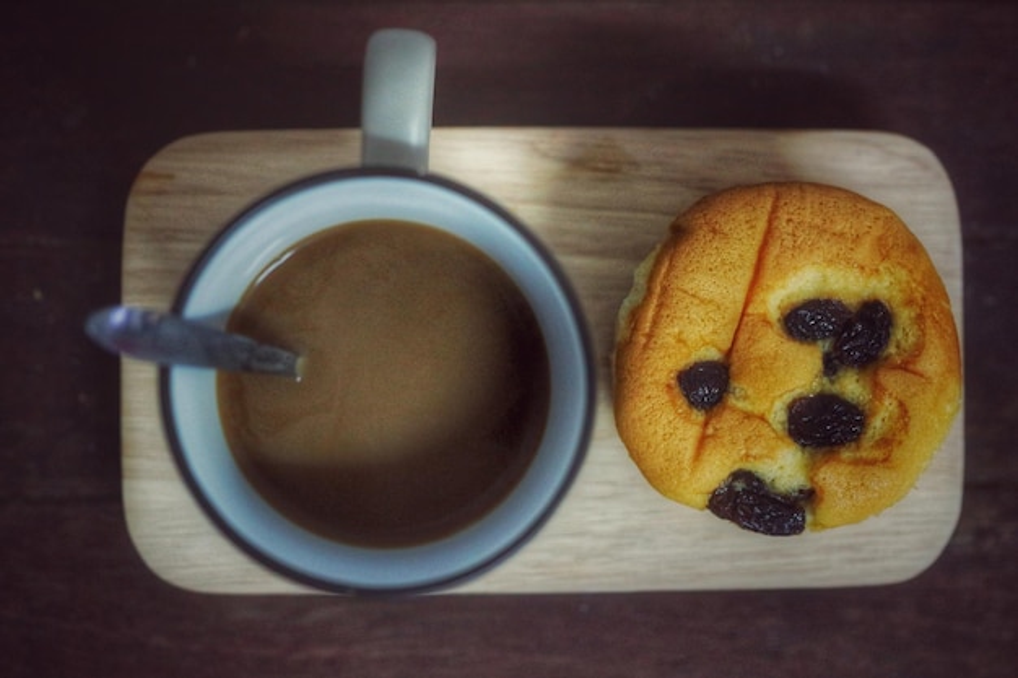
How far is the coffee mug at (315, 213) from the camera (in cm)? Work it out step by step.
Edge pixels: (379, 31), (375, 592)
Physical span across the view ~ 11.0 cm
Span in the image = sqrt((379 - 375)**2 + (592 - 31)**2) = 561 px
Focal length ~ 1460 px
Depth = focal length * physical span / span in the image = 1460 * 11.0 / 561 = 28.6 cm
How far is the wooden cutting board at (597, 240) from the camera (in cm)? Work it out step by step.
Edge pixels: (120, 414), (963, 414)
Physical span across the view ~ 18.8 cm
Span in the image = 963 - 120 = 843 px
Depth = focal length * physical span / span in the image = 1460 * 18.8 / 843 = 32.6 cm
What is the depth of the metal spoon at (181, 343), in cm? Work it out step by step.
Edge pixels: (85, 320), (301, 372)
Physical span across the view ~ 4.1 cm
Span in the image = sqrt((301 - 85)**2 + (372 - 320)**2) = 222 px
Depth = focal length * physical span / span in the image = 1460 * 4.1 / 222 = 27.0 cm
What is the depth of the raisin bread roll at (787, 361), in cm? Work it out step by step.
Edge pixels: (787, 183), (787, 536)
Physical span across the view ~ 7.3 cm
Span in the image = 536 - 183 = 353 px
Depth = focal length * physical span / span in the image = 1460 * 7.3 / 353 = 30.2 cm
